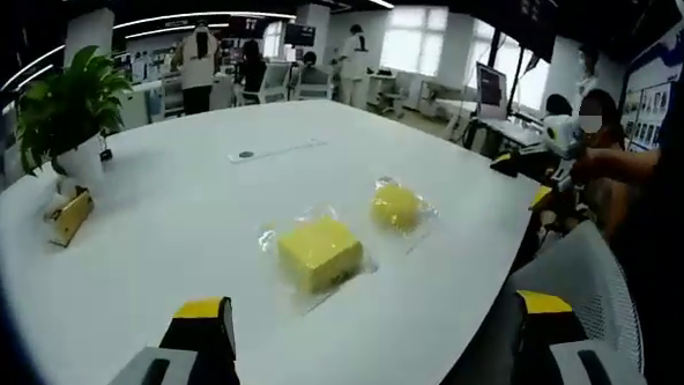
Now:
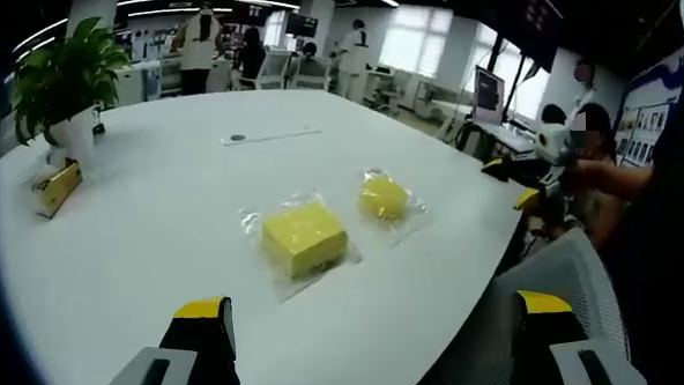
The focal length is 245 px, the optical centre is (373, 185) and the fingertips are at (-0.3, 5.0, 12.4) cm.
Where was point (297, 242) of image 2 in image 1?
[313, 256]
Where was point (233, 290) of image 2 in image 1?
[249, 305]
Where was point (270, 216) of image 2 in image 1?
[285, 233]
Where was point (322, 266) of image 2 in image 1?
[340, 278]
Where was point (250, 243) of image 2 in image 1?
[267, 260]
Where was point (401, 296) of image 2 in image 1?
[418, 302]
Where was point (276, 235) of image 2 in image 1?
[293, 251]
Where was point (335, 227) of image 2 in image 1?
[350, 238]
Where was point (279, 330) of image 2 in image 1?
[299, 343]
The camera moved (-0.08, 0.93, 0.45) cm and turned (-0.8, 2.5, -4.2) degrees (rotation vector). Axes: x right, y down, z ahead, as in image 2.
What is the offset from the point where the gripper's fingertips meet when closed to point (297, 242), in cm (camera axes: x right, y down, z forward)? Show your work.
Match in image 1: (313, 256)
Lens distortion: small
With the camera's turn undone = (313, 256) rotated by (0.8, -2.5, 4.2) degrees = (297, 248)
Shift in y = 248 − 242 = 6 px, too small to triangulate
Depth ≈ 25.2 cm
Right of the camera ≈ -8.2 cm
Down from the camera ≈ 6.1 cm
From the fingertips = (right, down, depth) − fingertips = (-8.2, 6.1, 25.2) − (-0.3, 5.0, 12.4) = (-7.9, 1.1, 12.8) cm
If I closed now, would that point be between the fingertips? no
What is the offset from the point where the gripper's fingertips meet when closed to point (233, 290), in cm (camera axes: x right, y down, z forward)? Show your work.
Match in image 1: (249, 305)
Lens distortion: too large to triangulate
Depth ≈ 21.3 cm
Right of the camera ≈ -14.8 cm
Down from the camera ≈ 11.2 cm
From the fingertips = (right, down, depth) − fingertips = (-14.8, 11.2, 21.3) − (-0.3, 5.0, 12.4) = (-14.5, 6.2, 8.9) cm
If I closed now, would that point be between the fingertips? no
